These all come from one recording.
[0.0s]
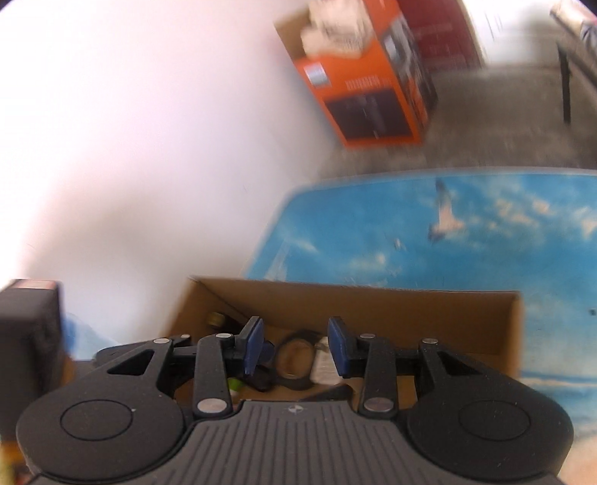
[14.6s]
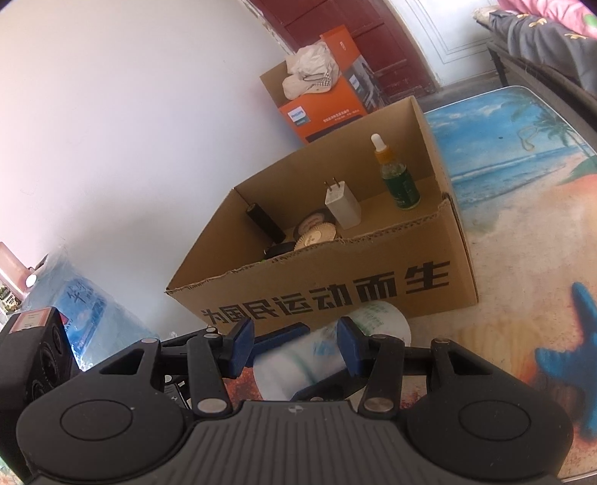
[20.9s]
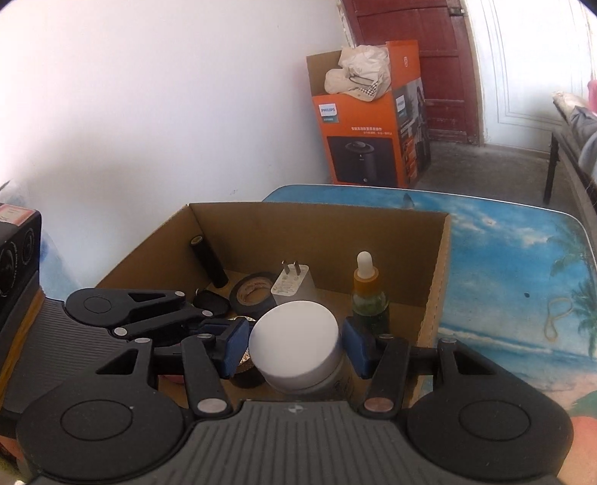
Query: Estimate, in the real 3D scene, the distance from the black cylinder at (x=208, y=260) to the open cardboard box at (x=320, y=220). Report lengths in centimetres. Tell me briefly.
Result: 16.1 cm or so.
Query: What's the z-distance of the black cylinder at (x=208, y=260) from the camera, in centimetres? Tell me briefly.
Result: Approximately 34.1 cm.
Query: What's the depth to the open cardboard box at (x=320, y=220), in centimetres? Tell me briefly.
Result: Estimated at 25.6 cm.
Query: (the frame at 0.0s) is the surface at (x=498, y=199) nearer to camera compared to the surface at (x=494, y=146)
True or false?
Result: true
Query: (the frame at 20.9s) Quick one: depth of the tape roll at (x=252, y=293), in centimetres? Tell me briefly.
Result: That's 32.4 cm.
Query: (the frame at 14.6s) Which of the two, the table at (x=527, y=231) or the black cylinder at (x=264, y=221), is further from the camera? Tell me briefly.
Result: The black cylinder.
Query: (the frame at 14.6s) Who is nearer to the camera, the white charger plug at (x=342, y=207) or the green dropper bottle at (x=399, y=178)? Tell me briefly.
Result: The green dropper bottle, it seems.
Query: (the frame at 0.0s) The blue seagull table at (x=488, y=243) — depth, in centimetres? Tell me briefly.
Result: The depth is 25.1 cm.
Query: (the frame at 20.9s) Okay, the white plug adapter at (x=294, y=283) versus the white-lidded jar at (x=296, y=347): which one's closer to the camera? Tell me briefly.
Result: The white-lidded jar, by the look of it.
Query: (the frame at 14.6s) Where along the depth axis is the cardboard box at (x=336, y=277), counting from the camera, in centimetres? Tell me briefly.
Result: It's roughly 20.2 cm from the lens.
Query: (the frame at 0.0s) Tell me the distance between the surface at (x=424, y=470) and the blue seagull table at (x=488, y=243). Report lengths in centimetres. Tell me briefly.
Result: It's about 28.1 cm.
